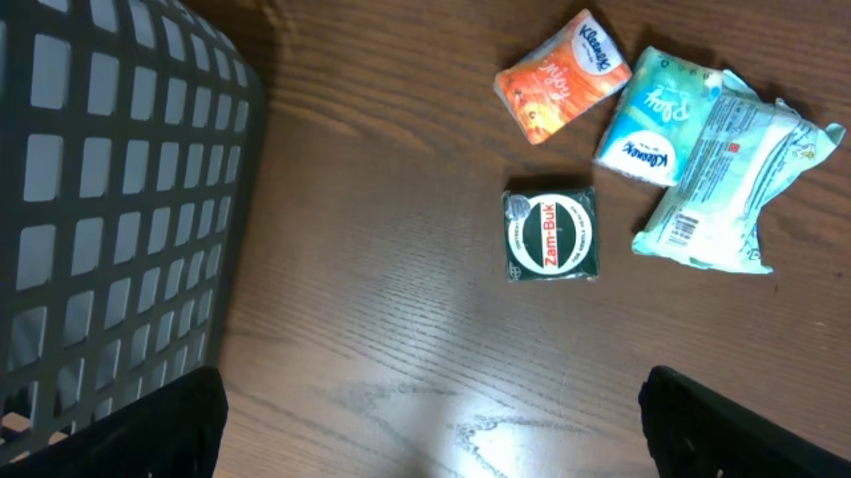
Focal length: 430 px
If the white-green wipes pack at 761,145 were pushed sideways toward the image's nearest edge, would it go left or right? Right
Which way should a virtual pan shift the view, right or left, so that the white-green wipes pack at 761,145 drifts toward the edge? Left
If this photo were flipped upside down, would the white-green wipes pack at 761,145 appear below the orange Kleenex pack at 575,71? No
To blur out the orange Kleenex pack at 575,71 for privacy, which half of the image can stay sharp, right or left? Left
